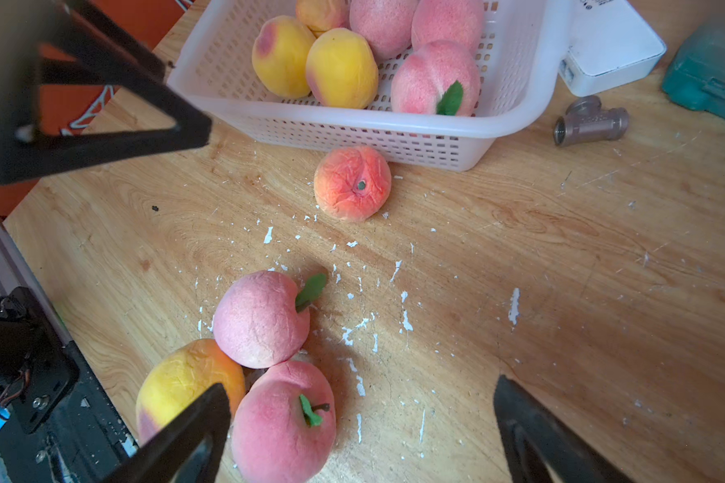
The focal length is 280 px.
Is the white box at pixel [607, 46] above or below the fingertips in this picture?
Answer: above
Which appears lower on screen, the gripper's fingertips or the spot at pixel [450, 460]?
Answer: the spot at pixel [450, 460]
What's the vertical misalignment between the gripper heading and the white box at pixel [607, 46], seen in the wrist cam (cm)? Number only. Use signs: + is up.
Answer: 12.4
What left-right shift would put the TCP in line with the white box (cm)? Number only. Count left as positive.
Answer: -23.0
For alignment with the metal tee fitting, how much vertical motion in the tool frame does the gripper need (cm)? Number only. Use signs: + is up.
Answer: 6.7
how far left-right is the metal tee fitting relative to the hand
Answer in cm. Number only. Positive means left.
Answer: -19.6
